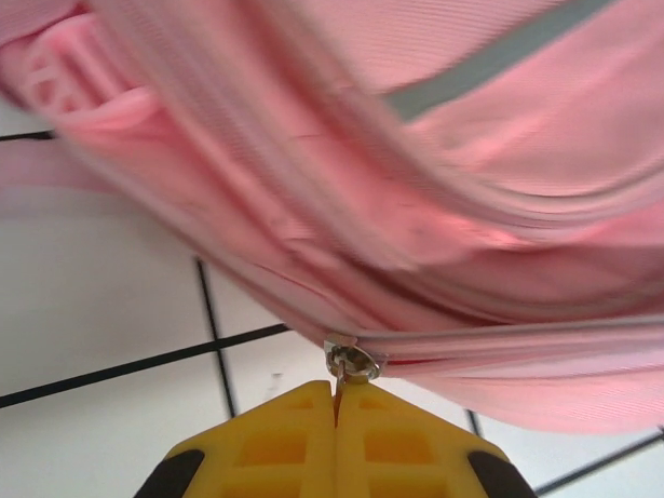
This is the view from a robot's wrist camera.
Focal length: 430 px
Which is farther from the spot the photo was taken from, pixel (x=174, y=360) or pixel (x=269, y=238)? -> pixel (x=174, y=360)
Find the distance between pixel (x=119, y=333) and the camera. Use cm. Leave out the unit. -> 16.3
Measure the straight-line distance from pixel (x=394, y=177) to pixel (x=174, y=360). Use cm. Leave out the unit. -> 10.9
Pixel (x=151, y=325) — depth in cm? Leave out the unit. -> 16.7
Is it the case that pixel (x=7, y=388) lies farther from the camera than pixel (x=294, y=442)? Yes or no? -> Yes
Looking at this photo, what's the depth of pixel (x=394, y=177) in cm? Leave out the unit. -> 13.6
